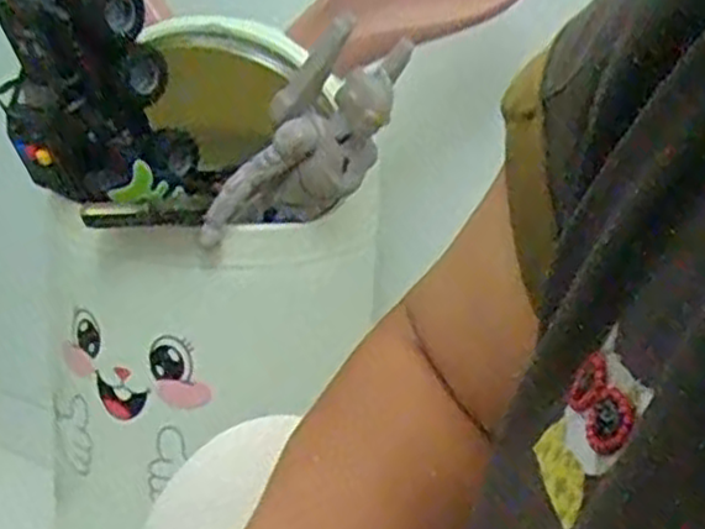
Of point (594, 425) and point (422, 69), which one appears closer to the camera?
point (594, 425)

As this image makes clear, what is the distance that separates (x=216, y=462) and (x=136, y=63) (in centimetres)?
26.7

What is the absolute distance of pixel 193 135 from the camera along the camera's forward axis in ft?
2.071

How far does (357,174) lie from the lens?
54.5 cm

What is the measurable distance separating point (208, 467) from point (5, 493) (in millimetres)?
761

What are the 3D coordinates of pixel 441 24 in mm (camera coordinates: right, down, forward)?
(57, -153, 555)

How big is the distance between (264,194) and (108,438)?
0.679 ft

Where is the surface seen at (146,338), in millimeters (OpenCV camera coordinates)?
(-130, 46, 552)

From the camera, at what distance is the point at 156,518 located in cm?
40.9

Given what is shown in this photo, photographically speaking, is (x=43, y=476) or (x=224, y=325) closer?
(x=224, y=325)

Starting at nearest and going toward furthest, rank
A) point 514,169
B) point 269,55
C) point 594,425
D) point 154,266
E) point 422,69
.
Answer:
1. point 594,425
2. point 514,169
3. point 154,266
4. point 422,69
5. point 269,55

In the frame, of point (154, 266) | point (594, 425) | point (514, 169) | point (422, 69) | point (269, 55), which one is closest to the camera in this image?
point (594, 425)

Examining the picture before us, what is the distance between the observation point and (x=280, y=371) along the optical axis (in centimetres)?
60.9

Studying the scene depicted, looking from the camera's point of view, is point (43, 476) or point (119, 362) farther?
point (43, 476)

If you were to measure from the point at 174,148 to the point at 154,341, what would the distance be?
0.145m

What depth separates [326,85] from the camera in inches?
20.37

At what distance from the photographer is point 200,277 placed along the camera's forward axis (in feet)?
1.777

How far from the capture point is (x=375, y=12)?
0.530 m

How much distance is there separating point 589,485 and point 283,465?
157 mm

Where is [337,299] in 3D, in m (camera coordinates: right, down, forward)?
(-0.011, 0.025, 0.623)

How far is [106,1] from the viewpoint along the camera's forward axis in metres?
0.523

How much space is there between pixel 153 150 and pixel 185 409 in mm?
178

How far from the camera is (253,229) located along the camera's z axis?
542 millimetres
